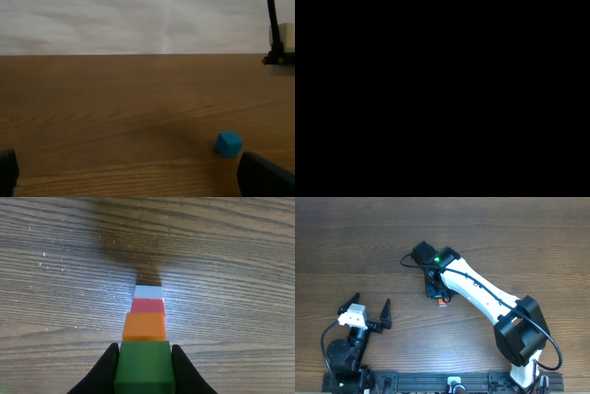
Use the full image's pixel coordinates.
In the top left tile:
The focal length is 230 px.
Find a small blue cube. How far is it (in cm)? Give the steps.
Location: (228, 144)
Edge pixels: (228, 131), (228, 156)
Apparent size = 156 - 131 = 25 px
Actual size ≈ 3.8 cm
Distance from the camera = focal length · actual size / apparent size = 230 · 3.8 / 25 = 35.0 cm
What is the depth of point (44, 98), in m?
0.44
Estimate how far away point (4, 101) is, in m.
0.42
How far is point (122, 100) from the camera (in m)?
0.46
